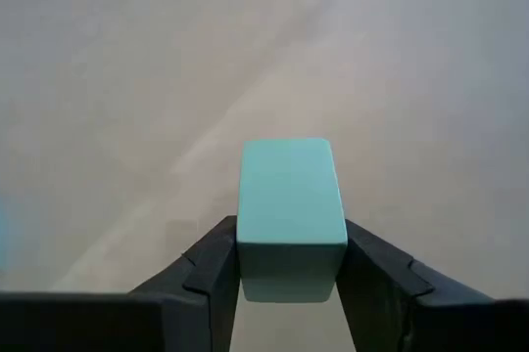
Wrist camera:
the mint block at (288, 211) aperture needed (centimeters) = 2.9
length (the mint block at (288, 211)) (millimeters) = 55
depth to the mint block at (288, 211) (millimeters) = 89
